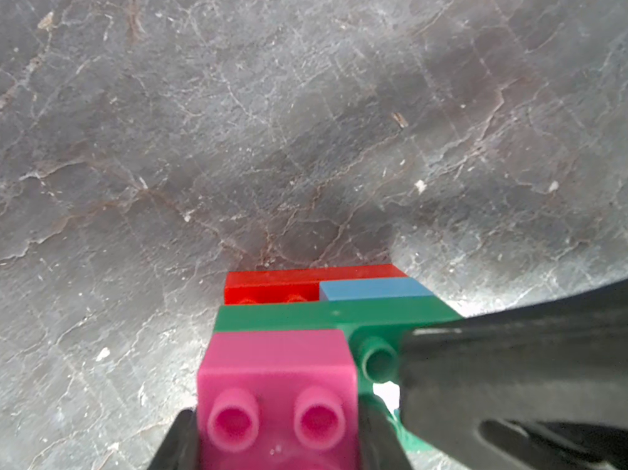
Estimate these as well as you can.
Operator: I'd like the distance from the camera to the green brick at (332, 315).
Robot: ~0.110 m
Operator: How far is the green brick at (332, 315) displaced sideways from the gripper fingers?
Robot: right: 0.015 m
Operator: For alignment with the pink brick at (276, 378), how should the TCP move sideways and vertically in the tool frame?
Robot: right: 0.000 m, up: 0.023 m
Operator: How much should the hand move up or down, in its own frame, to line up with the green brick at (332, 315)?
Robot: up: 0.014 m
